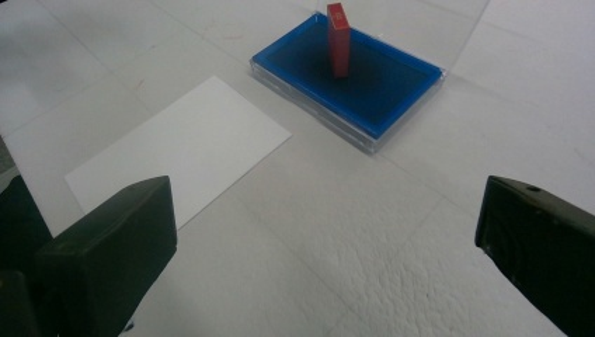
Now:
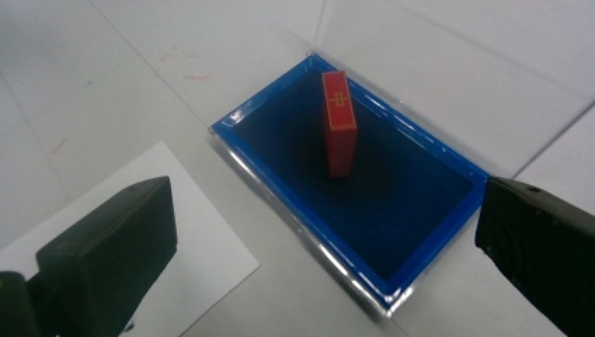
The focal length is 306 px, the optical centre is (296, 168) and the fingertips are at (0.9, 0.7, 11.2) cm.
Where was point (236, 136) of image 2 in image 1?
[269, 62]
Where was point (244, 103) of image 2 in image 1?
[273, 43]
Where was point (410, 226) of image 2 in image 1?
[388, 98]
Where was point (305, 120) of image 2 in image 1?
[315, 49]
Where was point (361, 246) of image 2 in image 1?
[358, 110]
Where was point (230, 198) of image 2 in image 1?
[267, 102]
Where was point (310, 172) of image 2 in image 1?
[321, 76]
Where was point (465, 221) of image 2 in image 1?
[422, 92]
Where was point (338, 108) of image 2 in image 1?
[338, 20]
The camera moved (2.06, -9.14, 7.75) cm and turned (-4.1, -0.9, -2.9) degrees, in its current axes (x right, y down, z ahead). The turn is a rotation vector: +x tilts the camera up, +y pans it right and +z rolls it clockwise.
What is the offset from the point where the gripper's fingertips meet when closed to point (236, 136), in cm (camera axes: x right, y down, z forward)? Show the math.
Same point in image 1: (269, 62)
Lens distortion: small
Corrected for the turn = (269, 62) rotated by (4.1, 0.9, 2.9) degrees = (279, 36)
Parallax in y = 36 - 136 = -100 px
Pixels from centre = 36 - 168 = -132 px
Depth = (focal length * move down - pixels from centre * move ahead) / parallax = (306 * (-9.14) - (-132) * 7.75) / (-100) = (-2796.84 - (-1023)) / (-100) = -1773.84 / (-100) = 17.7 cm
Right of the camera = (x - centre x) * depth / focal length = (236 - 296) * 17.7 / 306 = -3.5 cm
Down from the camera = (y - centre y) * depth / focal length = (136 - 168) * 17.7 / 306 = -1.9 cm
From the fingertips = (right, down, depth) - fingertips = (-3.5, -1.9, 17.7) - (0.9, 0.7, 11.2) = (-4.4, -2.6, 6.5) cm
Would closing now pinch that exact spot? no
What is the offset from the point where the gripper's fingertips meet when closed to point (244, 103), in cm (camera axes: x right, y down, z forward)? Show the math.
Same point in image 1: (273, 43)
Lens distortion: small
Corrected for the turn = (273, 43) rotated by (4.1, 0.9, 2.9) degrees = (284, 16)
Parallax in y = 16 - 103 = -87 px
Pixels from centre = 16 - 168 = -152 px
Depth = (focal length * move down - pixels from centre * move ahead) / parallax = (306 * (-9.14) - (-152) * 7.75) / (-87) = (-2796.84 - (-1178)) / (-87) = -1618.84 / (-87) = 18.6 cm
Right of the camera = (x - centre x) * depth / focal length = (244 - 296) * 18.6 / 306 = -3.2 cm
Down from the camera = (y - centre y) * depth / focal length = (103 - 168) * 18.6 / 306 = -4.0 cm
From the fingertips = (right, down, depth) - fingertips = (-3.2, -4.0, 18.6) - (0.9, 0.7, 11.2) = (-4.1, -4.7, 7.4) cm
Would closing now pinch that exact spot? no
